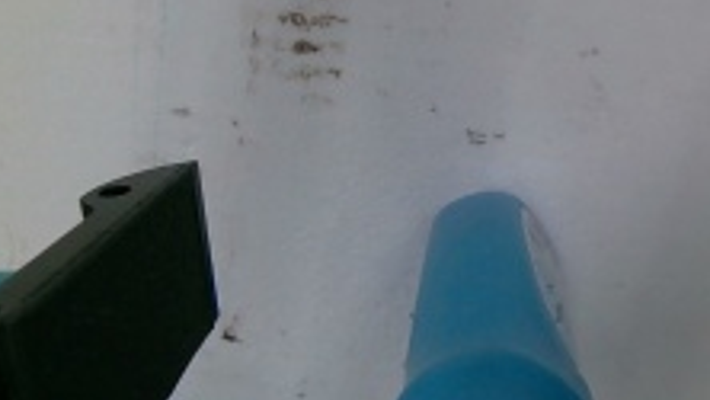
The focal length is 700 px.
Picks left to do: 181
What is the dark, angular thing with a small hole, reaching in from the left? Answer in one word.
Gripper
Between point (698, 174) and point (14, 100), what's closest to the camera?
Point (698, 174) is closest.
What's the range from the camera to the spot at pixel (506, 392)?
Around 0.143m.
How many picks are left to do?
181 picks
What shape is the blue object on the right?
It is roughly a cylinder that narrows toward its far end.
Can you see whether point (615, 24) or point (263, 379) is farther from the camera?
Point (263, 379) is the farther one.
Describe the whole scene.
A pale, whitish surface with scattered brown and dark marks fills most of the view. A dark angular part reaches in at the lower left, and a smooth blue object stands out at the lower right.
